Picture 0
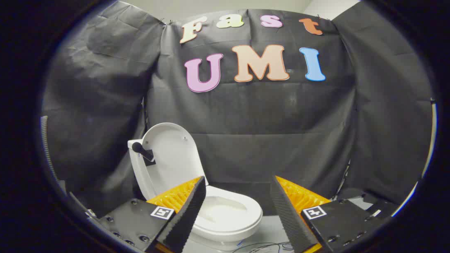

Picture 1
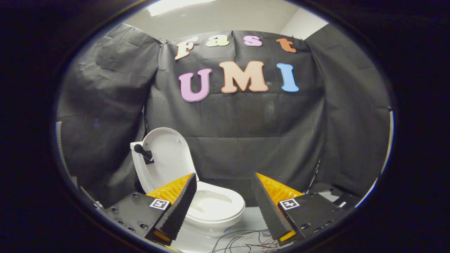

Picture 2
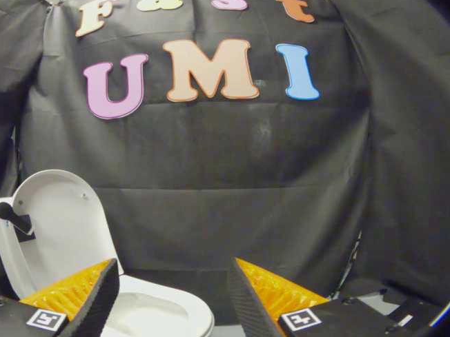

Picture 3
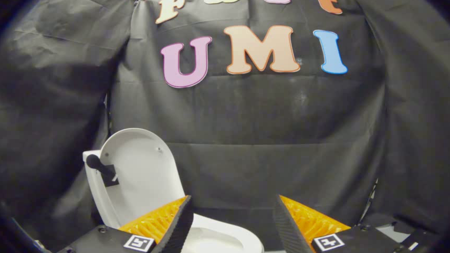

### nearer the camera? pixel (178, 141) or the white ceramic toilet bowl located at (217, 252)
white ceramic toilet bowl located at (217, 252)

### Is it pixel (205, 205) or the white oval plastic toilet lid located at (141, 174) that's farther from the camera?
pixel (205, 205)

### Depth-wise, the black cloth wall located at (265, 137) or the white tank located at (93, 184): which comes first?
white tank

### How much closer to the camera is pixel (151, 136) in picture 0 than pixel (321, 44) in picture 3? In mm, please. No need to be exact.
172

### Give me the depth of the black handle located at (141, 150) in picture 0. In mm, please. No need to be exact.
454

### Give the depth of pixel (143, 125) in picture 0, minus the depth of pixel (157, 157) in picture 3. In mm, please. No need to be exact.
211

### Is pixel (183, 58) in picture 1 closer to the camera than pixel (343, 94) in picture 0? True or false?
False

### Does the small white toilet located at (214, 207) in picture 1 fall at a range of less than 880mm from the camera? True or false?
True

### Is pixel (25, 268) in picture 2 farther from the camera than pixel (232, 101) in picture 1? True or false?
False

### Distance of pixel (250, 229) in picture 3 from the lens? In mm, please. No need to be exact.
795

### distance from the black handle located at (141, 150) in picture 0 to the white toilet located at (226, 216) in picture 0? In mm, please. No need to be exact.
535

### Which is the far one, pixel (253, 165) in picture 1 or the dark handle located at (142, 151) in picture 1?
pixel (253, 165) in picture 1

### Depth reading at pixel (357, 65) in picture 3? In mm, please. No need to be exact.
680

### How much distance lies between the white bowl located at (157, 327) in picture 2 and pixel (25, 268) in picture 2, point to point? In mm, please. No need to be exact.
418

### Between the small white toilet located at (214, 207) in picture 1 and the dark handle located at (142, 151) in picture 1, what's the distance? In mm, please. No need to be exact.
532

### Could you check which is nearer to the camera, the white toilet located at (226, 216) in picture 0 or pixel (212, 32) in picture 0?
white toilet located at (226, 216) in picture 0

